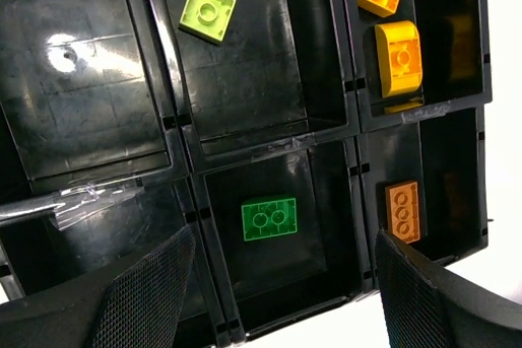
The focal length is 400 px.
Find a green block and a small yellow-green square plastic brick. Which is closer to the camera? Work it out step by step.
Green block: pixel (269, 219), depth ≈ 34.0 cm
Small yellow-green square plastic brick: pixel (208, 11), depth ≈ 28.6 cm
Compare the depths: 28.6 < 34.0
Closer: small yellow-green square plastic brick
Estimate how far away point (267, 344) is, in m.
0.397
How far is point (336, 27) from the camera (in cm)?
26.2
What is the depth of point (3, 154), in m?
0.258
